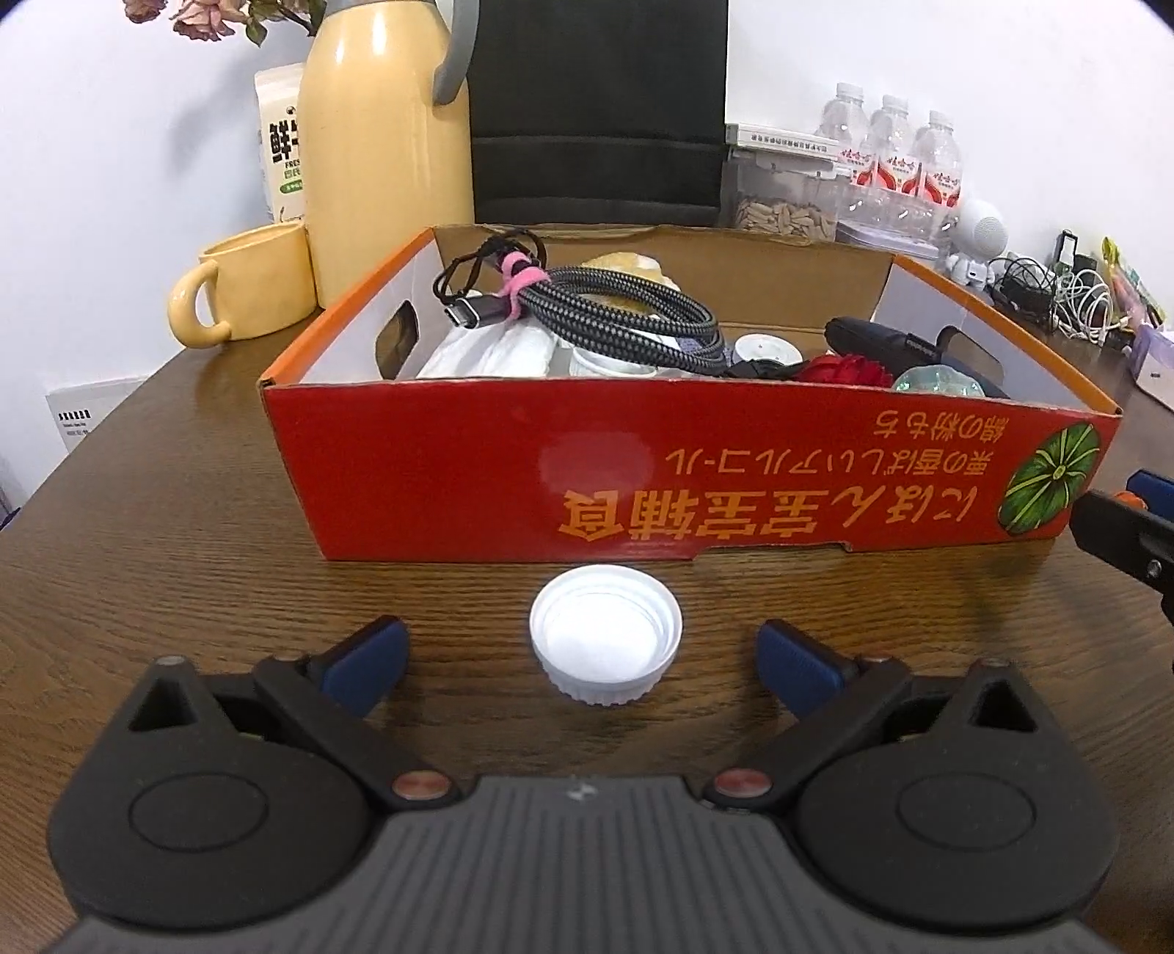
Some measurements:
Q1. Teleop here, how wide is the white bottle cap so I can set the jaws?
1. 4.0 centimeters
2. 5.8 centimeters
A1. 1

Q2. distance camera the yellow mug
1. 16.3 centimeters
2. 71.6 centimeters
3. 34.1 centimeters
4. 150.2 centimeters
A2. 3

Q3. Out of the yellow thermos and the red cardboard box, which is closer in?
1. the red cardboard box
2. the yellow thermos
A3. 1

